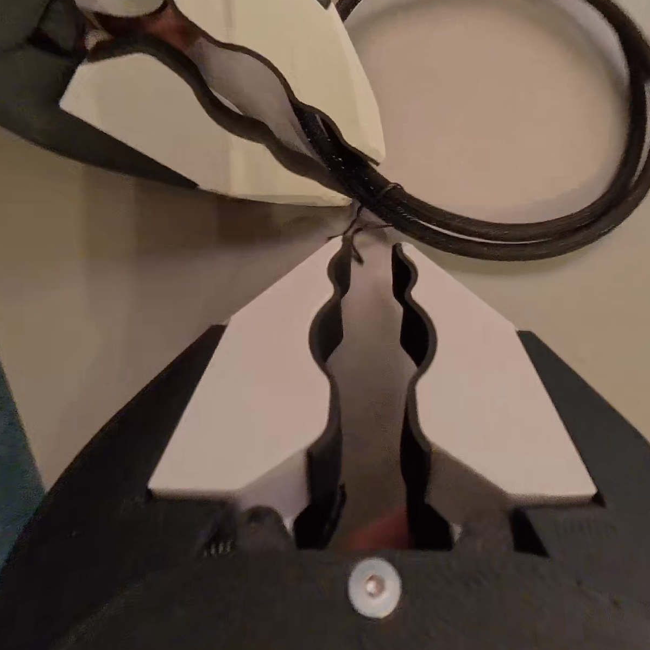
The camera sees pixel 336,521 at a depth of 145 millimeters.
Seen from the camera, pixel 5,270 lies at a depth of 169 millimeters.
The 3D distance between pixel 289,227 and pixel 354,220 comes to 25 millimeters.
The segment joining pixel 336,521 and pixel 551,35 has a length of 229 millimeters.
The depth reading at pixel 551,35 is 186 millimeters.
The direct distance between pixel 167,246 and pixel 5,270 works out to 56 millimeters.
